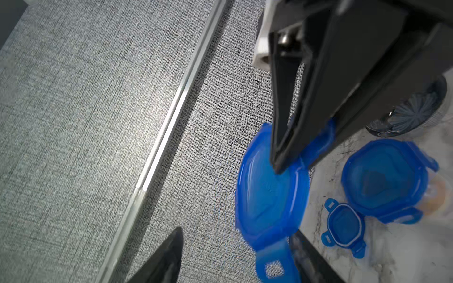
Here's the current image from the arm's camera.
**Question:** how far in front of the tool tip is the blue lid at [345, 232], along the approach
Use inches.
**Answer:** 6.0

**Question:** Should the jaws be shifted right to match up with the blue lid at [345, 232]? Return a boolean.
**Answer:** true

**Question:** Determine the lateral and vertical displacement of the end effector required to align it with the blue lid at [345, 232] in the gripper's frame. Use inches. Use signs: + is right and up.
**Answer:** [9.2, -8.3]

